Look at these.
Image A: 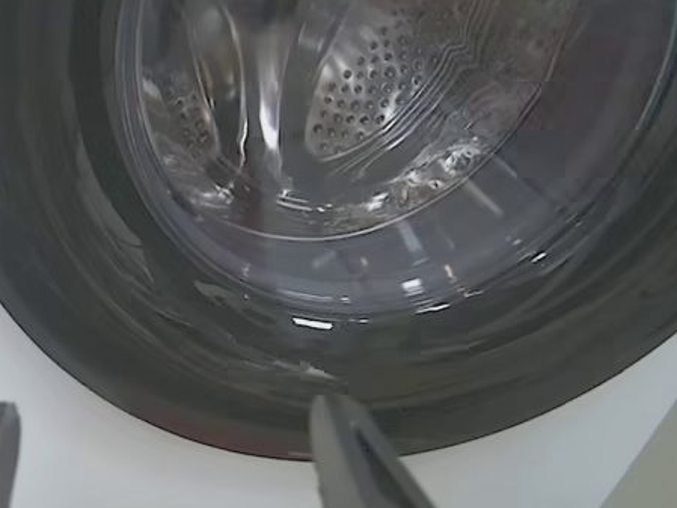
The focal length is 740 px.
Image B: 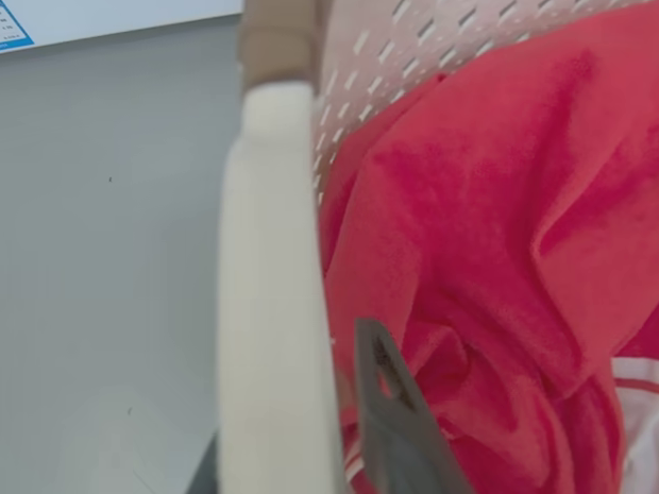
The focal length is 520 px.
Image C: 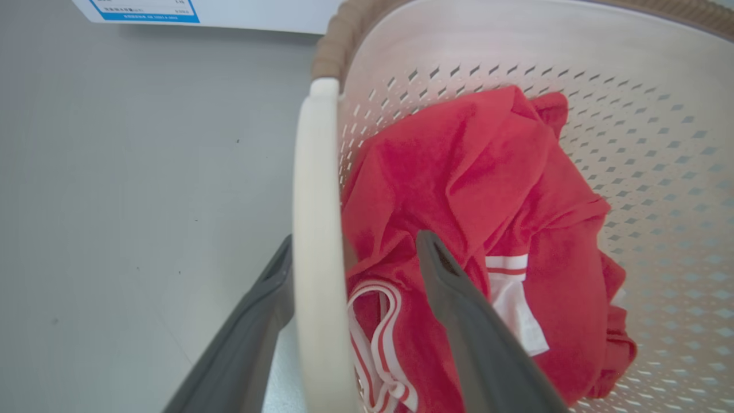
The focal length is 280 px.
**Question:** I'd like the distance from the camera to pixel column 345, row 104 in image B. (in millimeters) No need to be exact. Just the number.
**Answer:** 136

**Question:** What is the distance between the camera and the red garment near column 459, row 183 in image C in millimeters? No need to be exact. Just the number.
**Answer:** 151

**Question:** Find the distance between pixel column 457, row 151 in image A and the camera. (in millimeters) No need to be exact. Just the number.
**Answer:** 489

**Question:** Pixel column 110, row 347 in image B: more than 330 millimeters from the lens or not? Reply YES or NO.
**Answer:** NO.

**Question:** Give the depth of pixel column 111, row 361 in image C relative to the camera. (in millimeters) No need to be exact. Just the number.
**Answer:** 181

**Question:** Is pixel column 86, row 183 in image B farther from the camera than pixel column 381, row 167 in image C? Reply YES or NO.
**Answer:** YES.

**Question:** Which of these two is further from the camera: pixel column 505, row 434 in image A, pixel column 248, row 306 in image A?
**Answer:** pixel column 505, row 434 in image A

